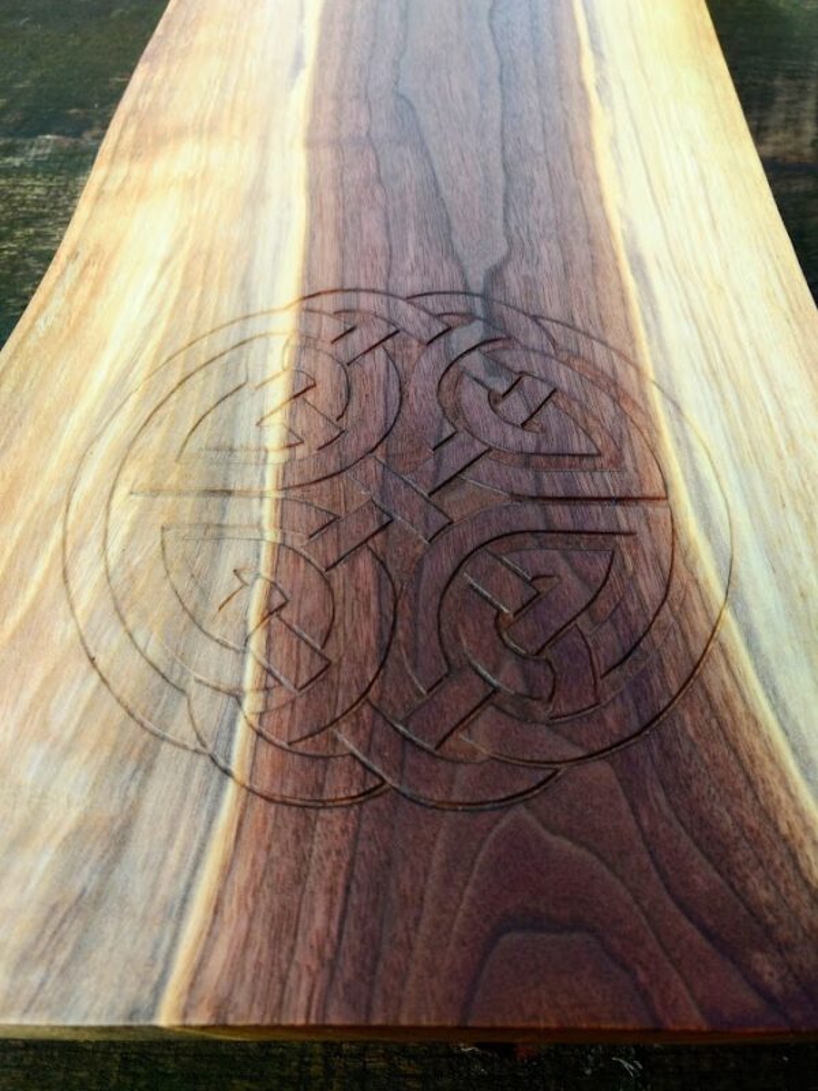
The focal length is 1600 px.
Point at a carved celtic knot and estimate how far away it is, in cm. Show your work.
Position in the image: (397, 553)
Edges: (64, 547), (730, 553)
Size in pixels = sqrt((730 - 64)**2 + (553 - 547)**2) = 666 px
Physical size ~ 18.0 cm
Depth = focal length * physical size / size in pixels = 1600 * 18.0 / 666 = 43.2 cm
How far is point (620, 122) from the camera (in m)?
0.54
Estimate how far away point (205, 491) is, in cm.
44.8
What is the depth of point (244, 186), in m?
0.53
